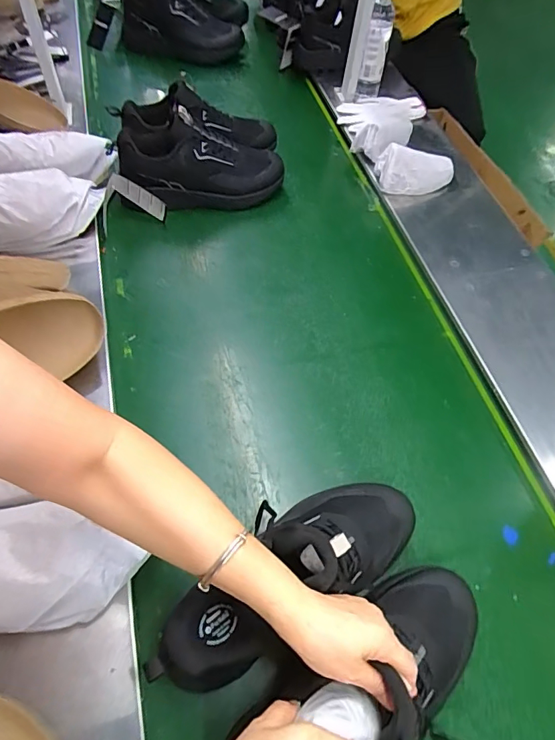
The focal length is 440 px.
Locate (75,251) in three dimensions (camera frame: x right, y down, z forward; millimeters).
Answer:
(-355, -209, 774)

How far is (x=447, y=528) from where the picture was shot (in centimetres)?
59.4

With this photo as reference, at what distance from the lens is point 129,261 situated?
31.36 inches

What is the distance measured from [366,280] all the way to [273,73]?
2.648ft

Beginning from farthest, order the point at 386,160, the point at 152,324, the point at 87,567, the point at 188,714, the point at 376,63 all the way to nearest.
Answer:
the point at 376,63 > the point at 386,160 > the point at 152,324 > the point at 188,714 > the point at 87,567

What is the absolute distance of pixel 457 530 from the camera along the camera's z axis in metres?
0.593

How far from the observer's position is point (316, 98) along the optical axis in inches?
46.34

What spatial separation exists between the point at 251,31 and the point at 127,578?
5.137 feet

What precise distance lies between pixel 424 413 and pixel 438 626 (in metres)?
0.305

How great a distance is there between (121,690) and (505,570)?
1.563ft

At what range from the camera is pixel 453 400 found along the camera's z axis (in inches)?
27.52

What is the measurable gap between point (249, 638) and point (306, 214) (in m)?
0.761

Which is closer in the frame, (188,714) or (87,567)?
(87,567)

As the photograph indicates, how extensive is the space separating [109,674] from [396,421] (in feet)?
1.570

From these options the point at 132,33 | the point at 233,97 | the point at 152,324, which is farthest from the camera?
the point at 132,33

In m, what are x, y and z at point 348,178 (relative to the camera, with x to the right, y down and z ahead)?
(0.159, -0.431, 0.991)

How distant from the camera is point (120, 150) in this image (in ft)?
2.594

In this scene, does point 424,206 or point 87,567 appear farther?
point 424,206

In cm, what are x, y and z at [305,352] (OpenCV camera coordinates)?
(4.7, -2.8, 72.7)

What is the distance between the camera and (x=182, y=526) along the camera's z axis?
0.351 meters

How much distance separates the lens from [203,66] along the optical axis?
115.1 cm

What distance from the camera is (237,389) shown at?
67.8 centimetres

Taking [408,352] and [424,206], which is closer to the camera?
[408,352]
